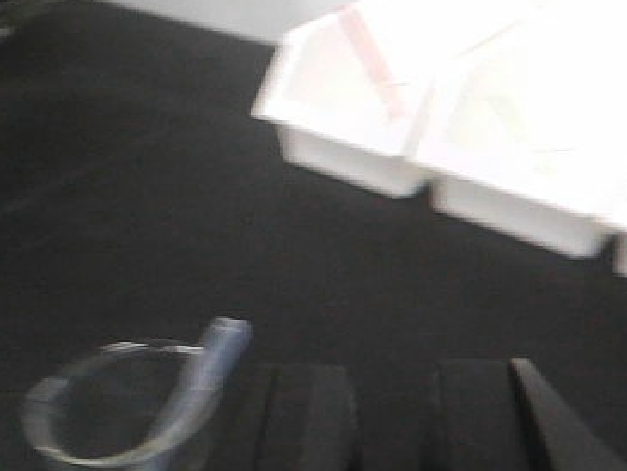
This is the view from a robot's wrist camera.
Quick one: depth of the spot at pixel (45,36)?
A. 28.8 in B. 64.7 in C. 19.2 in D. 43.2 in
D
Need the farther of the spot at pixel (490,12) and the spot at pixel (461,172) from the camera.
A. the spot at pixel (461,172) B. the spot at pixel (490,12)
B
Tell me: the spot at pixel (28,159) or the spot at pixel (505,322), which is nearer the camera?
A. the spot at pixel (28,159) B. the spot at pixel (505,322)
B
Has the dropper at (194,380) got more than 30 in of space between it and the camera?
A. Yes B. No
B
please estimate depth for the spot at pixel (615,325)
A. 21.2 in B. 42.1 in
A
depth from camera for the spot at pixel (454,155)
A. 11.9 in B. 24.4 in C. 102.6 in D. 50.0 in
B
